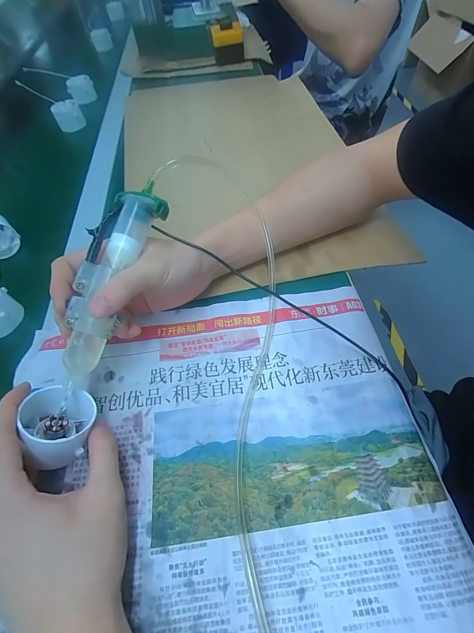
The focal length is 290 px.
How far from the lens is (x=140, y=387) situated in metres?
0.27

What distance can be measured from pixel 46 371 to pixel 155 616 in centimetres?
20.9

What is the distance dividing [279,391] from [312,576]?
0.12 m

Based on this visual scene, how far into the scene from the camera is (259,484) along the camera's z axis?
0.22 m

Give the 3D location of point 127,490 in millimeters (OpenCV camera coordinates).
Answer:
(-83, 132, 222)

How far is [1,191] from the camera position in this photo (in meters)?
1.27

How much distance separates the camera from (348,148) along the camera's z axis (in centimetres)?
33.9

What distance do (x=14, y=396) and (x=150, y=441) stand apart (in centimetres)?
10.5

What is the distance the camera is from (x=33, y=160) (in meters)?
1.30

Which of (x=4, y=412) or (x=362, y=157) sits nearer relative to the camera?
(x=4, y=412)

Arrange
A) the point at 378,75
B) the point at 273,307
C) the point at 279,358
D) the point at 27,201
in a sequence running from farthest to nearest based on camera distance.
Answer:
1. the point at 27,201
2. the point at 378,75
3. the point at 273,307
4. the point at 279,358

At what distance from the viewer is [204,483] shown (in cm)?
22.4

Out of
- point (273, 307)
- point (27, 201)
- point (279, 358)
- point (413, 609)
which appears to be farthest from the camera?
point (27, 201)

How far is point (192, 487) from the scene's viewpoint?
0.730 ft

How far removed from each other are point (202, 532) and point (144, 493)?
51 mm

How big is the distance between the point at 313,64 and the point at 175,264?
2.694ft

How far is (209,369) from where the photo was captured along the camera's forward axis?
0.28 m

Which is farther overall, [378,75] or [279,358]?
[378,75]

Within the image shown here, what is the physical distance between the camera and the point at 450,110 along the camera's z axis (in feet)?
0.85

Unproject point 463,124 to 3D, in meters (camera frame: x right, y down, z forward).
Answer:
(0.193, -0.164, 0.249)

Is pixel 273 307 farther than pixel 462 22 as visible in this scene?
No

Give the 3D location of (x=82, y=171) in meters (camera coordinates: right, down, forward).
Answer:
(-0.770, -0.726, 1.456)

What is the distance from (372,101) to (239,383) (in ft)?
2.94
